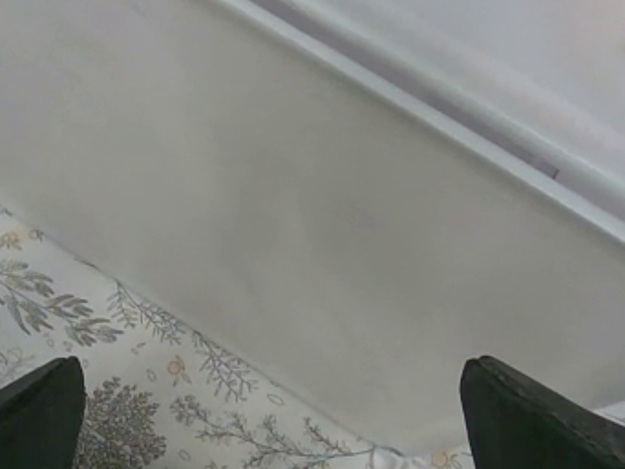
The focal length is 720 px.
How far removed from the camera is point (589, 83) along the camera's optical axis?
0.547 feet

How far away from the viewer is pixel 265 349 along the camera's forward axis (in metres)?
0.38

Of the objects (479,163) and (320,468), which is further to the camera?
(320,468)

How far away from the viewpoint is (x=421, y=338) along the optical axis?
254mm

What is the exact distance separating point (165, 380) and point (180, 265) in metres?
0.11

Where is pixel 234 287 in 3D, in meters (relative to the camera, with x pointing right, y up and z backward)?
(-0.035, -0.024, -0.322)

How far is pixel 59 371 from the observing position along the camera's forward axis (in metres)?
0.13

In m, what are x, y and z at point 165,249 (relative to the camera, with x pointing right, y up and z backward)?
(-0.069, -0.007, -0.333)

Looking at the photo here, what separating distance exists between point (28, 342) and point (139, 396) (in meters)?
0.07

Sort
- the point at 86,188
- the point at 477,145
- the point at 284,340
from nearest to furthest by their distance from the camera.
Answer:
the point at 477,145
the point at 86,188
the point at 284,340

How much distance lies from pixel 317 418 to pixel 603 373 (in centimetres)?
25.2

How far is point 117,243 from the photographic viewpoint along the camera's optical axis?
36.8 cm

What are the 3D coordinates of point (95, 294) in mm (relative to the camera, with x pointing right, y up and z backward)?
(-134, -38, -435)

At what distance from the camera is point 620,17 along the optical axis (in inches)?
7.16

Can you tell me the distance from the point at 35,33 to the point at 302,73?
4.09 inches

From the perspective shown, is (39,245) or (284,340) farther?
(39,245)

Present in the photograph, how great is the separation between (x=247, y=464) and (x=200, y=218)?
0.20 metres

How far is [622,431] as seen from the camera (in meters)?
0.10

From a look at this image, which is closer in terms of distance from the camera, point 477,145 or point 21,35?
point 477,145

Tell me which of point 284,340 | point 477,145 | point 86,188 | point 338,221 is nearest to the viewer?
point 477,145

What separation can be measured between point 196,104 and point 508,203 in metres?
0.09

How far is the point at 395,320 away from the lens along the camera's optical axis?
0.25 meters

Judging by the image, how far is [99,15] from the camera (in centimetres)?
19.5
